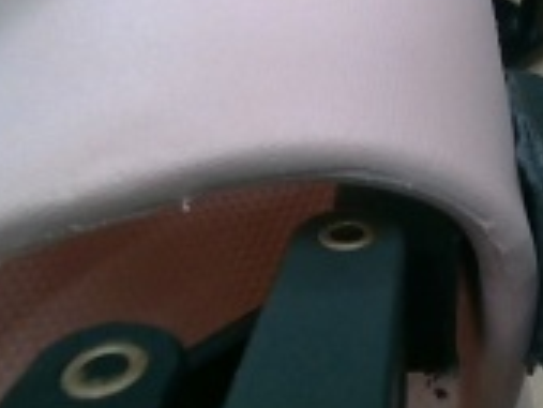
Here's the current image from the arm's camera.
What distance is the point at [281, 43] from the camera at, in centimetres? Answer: 8.7
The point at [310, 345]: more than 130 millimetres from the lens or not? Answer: No.
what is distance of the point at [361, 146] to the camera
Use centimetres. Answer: 7.7
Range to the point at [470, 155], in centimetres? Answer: 7.9
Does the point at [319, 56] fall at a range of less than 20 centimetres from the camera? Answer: Yes.
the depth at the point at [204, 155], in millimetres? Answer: 79
